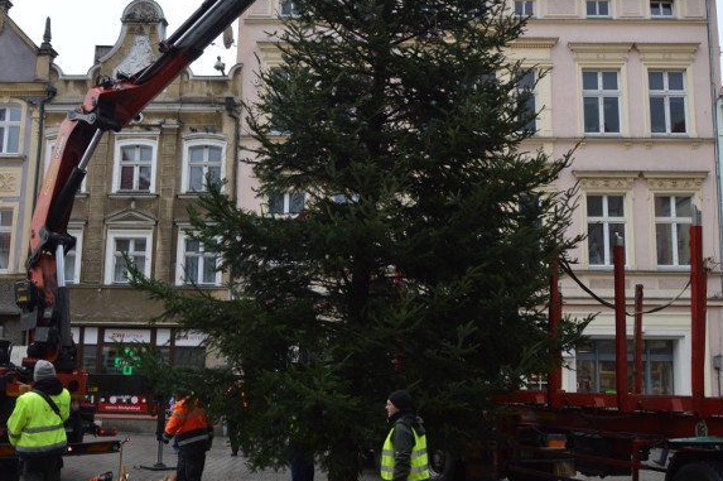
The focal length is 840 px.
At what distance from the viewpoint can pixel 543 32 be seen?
26190 millimetres

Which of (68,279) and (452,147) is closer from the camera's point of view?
(452,147)

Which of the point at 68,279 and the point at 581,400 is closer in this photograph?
the point at 581,400

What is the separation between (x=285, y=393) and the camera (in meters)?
8.16

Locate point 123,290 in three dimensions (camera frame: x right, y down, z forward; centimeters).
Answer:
(-731, 155, 2560)

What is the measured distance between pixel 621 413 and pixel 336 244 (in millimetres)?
3609

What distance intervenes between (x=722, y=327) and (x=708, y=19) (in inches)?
375

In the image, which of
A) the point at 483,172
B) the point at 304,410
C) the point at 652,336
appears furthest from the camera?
the point at 652,336

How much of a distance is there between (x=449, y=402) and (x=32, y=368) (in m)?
6.90

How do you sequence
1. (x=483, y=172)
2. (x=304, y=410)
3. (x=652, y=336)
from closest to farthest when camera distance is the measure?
1. (x=304, y=410)
2. (x=483, y=172)
3. (x=652, y=336)

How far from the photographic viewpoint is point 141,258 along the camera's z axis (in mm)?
26037

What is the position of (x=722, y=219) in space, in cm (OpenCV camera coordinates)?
(1069, -63, 2488)

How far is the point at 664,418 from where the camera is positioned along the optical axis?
854 centimetres

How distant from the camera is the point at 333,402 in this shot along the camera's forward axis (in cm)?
764

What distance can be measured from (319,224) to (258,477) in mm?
6627

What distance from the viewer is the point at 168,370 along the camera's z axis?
8894 mm

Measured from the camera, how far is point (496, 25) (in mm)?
10330

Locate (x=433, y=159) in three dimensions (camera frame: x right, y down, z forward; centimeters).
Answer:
(78, -87, 909)

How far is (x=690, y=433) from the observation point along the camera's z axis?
811 cm

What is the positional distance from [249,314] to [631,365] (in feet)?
58.3

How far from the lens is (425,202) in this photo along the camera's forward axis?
936cm

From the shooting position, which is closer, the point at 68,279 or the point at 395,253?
the point at 395,253

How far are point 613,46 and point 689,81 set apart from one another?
256 cm
